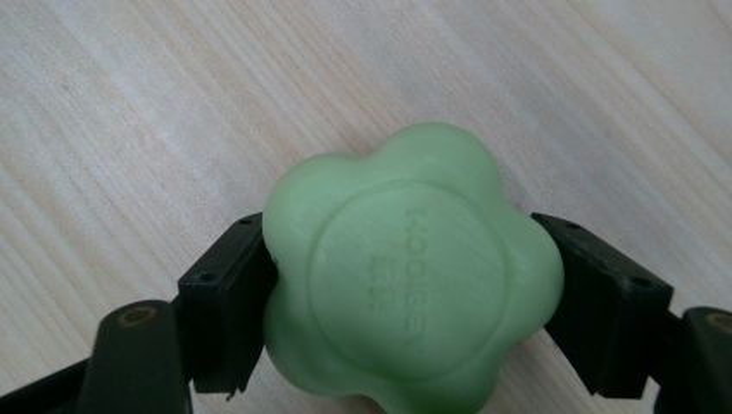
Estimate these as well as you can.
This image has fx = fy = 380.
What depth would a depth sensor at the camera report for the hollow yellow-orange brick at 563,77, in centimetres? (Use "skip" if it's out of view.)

skip

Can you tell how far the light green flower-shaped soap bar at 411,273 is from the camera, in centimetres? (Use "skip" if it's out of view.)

Its depth is about 6.6 cm.

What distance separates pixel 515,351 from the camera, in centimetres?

Close to 10.9 cm.

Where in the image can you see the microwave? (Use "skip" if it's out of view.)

skip

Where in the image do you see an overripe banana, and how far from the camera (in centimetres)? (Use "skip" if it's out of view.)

skip

